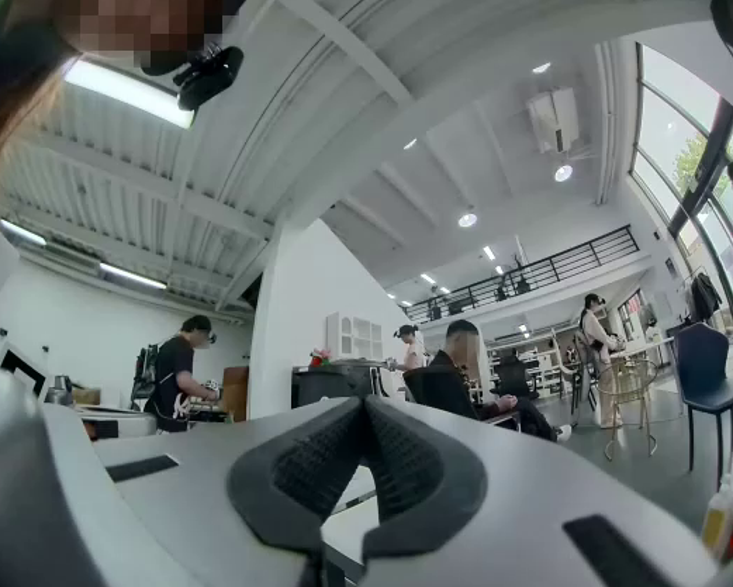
range to the point at (x=201, y=131) = 116 centimetres
camera range to the point at (x=327, y=256) = 357 centimetres
the point at (x=480, y=256) → the point at (x=327, y=256) length = 553 centimetres
sensor-to-point at (x=255, y=103) distance = 112 centimetres
the point at (x=208, y=225) distance from the point at (x=201, y=131) = 131 centimetres
true distance the point at (x=255, y=103) to the point at (x=307, y=209) = 98 centimetres
